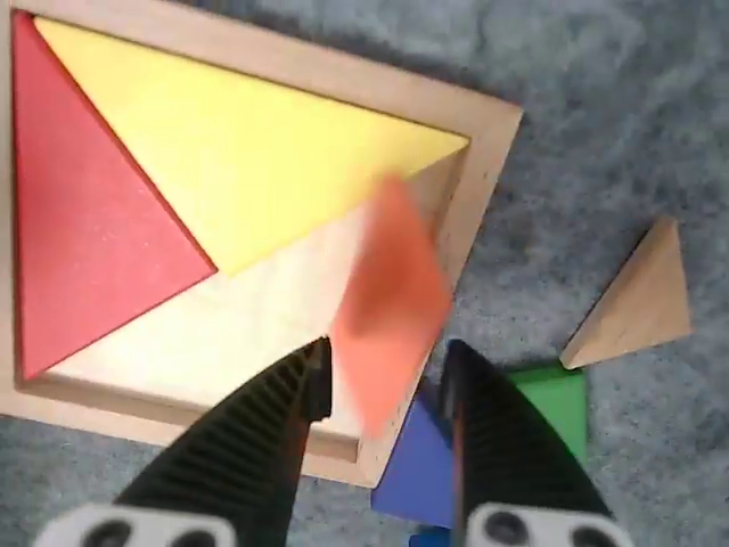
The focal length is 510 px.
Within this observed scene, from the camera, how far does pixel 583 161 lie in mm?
132

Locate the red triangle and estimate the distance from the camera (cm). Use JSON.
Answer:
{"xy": [85, 228], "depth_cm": 13.3}

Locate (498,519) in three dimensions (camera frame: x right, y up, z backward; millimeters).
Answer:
(18, -35, -74)

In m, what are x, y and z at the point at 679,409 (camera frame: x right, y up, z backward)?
(0.095, -0.042, -0.161)

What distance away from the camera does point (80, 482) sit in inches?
7.14

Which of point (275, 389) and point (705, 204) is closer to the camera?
point (275, 389)

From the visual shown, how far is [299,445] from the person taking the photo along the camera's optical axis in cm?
10.5

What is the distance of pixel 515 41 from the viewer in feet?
0.40

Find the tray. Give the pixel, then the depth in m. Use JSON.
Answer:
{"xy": [484, 182], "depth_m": 0.125}

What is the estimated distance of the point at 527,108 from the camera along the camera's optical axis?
0.13 meters

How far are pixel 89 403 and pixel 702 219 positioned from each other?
0.18 m

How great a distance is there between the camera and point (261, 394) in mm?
106

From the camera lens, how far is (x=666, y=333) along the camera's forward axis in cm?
14.2

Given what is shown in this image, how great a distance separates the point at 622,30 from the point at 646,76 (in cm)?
1.3

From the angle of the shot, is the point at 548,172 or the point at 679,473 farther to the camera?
the point at 679,473

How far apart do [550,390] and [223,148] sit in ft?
0.37

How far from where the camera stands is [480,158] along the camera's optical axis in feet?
0.40

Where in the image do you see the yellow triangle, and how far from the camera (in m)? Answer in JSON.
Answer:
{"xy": [251, 148], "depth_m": 0.123}

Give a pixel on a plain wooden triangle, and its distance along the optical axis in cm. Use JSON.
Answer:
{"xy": [632, 309], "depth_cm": 14.0}

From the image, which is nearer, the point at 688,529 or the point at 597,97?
the point at 597,97

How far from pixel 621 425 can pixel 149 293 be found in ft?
0.49
